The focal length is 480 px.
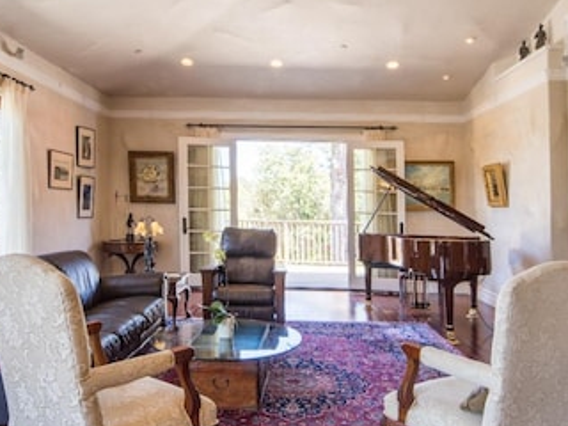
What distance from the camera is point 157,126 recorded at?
23.8 ft

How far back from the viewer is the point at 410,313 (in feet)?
18.2

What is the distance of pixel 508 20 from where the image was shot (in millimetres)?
5140

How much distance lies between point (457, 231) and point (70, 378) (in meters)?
6.48

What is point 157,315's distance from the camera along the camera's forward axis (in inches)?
156

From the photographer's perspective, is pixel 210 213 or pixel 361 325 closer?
pixel 361 325

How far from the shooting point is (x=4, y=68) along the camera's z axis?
15.6ft

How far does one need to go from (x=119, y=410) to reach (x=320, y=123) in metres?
5.94

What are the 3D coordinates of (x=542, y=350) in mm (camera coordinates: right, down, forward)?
(856, 455, 1605)

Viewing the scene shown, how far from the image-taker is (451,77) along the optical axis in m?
6.48

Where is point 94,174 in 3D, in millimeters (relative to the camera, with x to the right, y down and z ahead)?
(-2639, -539, 6730)

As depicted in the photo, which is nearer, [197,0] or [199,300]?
[197,0]

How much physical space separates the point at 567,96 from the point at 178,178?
5.06 metres

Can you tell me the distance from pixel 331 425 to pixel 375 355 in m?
1.28

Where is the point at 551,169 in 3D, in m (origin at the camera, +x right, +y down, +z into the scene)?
(2.79, -0.46, 5.02)

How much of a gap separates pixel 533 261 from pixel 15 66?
591 cm

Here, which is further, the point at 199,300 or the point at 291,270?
the point at 291,270

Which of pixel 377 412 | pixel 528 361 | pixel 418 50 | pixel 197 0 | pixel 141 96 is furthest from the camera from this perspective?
pixel 141 96

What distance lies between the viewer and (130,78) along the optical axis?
6.58 metres

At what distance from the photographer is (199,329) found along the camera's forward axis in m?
3.77

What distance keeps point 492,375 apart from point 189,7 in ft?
14.4

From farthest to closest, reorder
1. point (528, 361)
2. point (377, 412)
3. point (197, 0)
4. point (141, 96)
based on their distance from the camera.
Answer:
point (141, 96) > point (197, 0) > point (377, 412) > point (528, 361)

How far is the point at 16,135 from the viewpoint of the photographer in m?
4.78
